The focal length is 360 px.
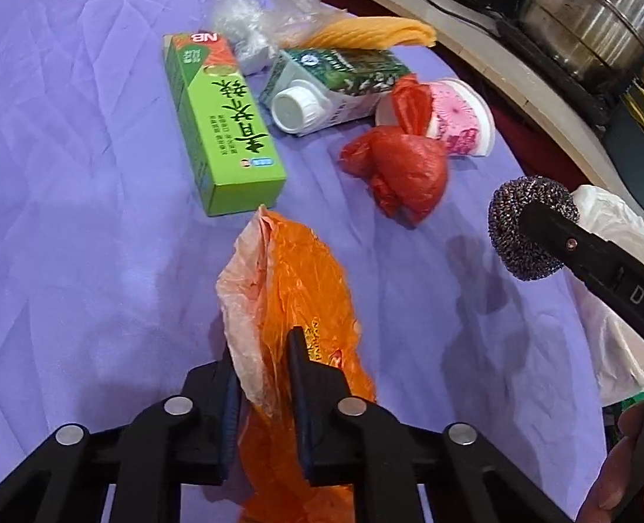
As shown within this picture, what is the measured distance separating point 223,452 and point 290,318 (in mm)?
50

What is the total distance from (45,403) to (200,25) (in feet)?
1.041

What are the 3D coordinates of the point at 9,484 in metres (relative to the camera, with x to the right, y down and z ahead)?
(-0.057, 0.046, 0.040)

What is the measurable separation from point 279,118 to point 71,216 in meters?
0.136

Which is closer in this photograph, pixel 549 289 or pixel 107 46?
pixel 107 46

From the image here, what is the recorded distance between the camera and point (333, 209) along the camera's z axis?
21.5 centimetres

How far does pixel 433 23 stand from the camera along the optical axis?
0.425m

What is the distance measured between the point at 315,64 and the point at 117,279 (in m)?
0.169

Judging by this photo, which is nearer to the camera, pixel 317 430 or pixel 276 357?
pixel 317 430

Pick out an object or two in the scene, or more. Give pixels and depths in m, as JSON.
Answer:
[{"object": "orange plastic bag", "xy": [298, 306], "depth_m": 0.113}, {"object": "green box", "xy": [226, 121], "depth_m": 0.183}, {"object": "carton", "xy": [335, 84], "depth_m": 0.203}, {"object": "red bag", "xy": [406, 167], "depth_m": 0.208}]

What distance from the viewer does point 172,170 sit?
187mm

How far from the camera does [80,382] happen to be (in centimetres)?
11.9

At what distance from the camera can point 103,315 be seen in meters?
0.137

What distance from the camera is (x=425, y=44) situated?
0.719 feet

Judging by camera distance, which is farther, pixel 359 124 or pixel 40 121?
pixel 359 124

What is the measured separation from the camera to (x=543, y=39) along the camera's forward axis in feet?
1.585

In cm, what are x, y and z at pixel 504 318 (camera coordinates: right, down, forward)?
(12.8, 4.0, 22.6)

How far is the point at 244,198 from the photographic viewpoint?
0.180 m
